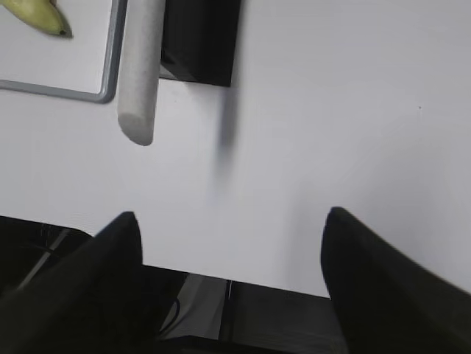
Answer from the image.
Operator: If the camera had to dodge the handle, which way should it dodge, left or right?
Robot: Right.
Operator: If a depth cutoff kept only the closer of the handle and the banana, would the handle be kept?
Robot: Yes.
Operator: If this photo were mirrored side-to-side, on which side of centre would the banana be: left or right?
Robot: Right.
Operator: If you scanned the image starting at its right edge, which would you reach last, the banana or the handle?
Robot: The banana.
